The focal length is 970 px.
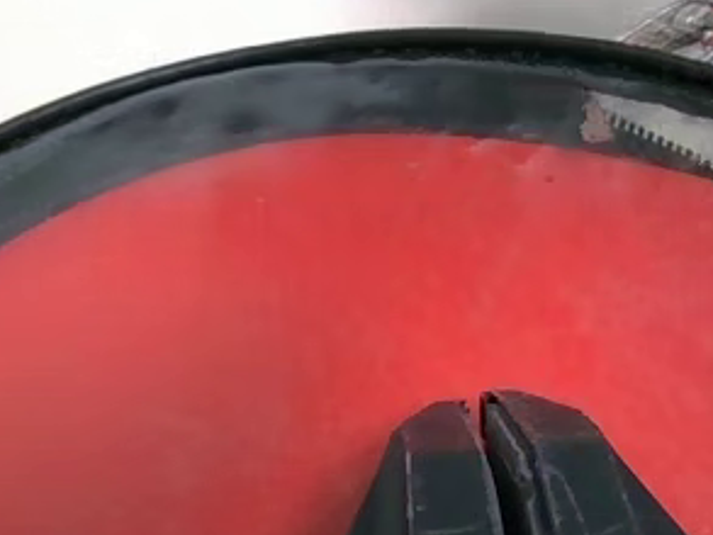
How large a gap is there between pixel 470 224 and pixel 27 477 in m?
0.07

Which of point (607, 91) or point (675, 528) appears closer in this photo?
point (675, 528)

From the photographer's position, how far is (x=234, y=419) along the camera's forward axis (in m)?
0.11

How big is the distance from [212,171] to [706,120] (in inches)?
2.71

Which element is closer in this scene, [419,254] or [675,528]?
[675,528]

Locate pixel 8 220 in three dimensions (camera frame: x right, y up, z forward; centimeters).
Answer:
(-4.7, 0.6, 13.3)

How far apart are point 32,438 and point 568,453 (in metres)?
0.07

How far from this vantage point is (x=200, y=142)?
138 mm

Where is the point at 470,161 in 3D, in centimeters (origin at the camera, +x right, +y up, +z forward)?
(1.6, 1.5, 13.5)

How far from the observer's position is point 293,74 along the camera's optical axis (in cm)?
14.3

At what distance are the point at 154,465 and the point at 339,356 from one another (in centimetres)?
2.5

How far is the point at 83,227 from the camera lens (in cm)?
13.2

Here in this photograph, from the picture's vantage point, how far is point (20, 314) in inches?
4.97

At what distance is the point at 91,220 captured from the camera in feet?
0.43

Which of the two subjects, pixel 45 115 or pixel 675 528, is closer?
pixel 675 528

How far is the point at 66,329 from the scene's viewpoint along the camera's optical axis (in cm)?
12.5

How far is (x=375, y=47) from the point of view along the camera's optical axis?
0.14 m

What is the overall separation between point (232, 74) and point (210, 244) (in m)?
0.03

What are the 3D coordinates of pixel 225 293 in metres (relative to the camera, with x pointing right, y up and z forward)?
(-0.017, -0.003, 0.126)

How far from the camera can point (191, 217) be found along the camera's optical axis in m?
0.13

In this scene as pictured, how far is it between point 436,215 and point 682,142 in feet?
0.12
